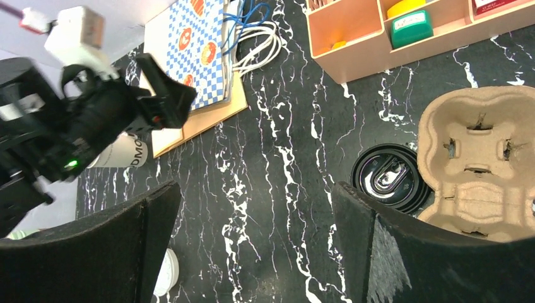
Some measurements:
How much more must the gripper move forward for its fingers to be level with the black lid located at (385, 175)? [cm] 10.5
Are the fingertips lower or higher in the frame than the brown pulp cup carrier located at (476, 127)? lower
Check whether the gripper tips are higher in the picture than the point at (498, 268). yes
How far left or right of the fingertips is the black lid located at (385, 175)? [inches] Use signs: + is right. 5.8
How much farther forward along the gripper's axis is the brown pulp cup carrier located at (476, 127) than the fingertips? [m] 0.120
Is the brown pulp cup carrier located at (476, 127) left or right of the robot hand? right
